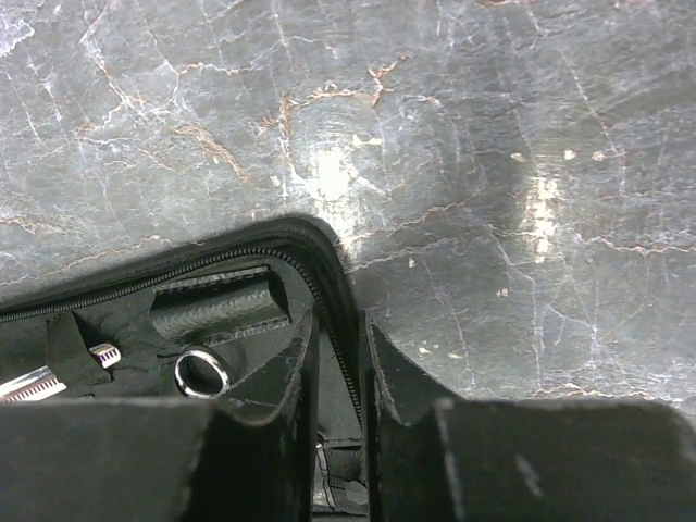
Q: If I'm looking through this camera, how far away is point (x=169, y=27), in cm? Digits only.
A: 13.7
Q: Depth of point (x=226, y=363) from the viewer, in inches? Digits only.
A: 6.7
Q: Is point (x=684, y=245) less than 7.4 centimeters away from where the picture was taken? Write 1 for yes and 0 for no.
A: 0
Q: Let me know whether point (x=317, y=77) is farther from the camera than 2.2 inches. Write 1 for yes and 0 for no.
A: 1
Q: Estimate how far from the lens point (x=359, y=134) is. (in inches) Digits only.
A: 5.2
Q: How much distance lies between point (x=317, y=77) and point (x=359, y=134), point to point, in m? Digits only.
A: 0.021
